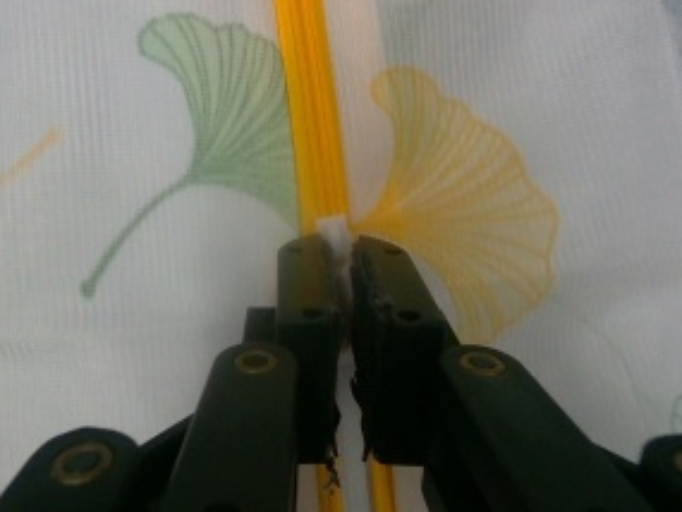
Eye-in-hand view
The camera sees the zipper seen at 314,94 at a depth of 0.11m.
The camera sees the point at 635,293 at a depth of 0.13m.
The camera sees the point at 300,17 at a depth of 0.11m.
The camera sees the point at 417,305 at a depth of 0.08m.
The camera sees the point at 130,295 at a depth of 0.10m.
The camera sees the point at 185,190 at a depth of 0.10m.
